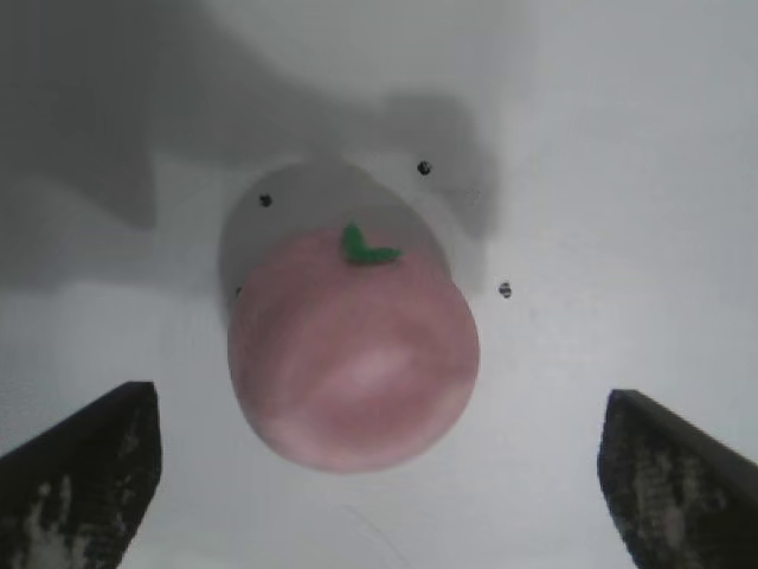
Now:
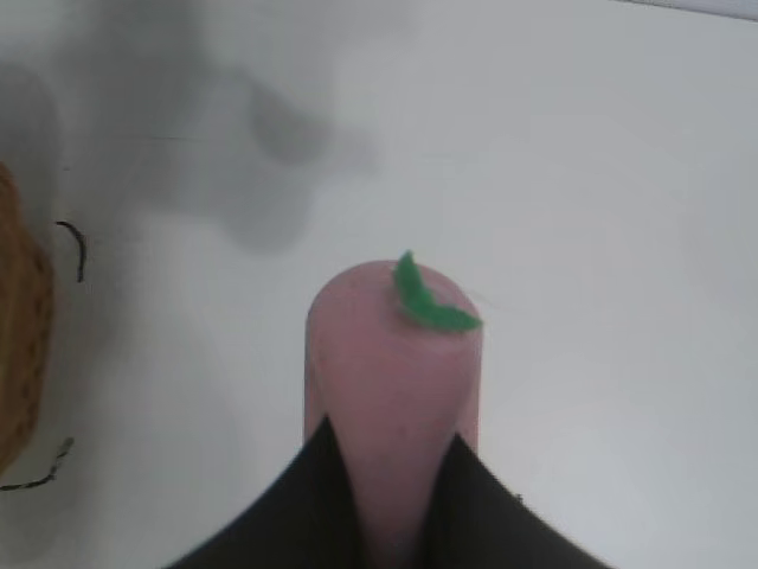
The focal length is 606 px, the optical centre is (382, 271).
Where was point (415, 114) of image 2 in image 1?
out of view
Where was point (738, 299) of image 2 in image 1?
out of view
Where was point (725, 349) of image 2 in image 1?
out of view
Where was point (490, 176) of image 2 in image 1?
out of view
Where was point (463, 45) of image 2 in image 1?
out of view
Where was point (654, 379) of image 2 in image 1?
out of view
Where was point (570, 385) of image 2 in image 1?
out of view
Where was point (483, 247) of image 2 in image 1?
out of view
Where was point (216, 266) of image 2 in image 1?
out of view
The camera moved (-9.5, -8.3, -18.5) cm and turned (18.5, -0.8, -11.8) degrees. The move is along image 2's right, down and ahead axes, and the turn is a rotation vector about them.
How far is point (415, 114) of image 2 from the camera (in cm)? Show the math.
In image 1: out of view, so can't triangulate
Depth by eye: about 35.5 cm
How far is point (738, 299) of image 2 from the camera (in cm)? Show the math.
In image 1: out of view, so can't triangulate
Depth by eye: about 34.0 cm
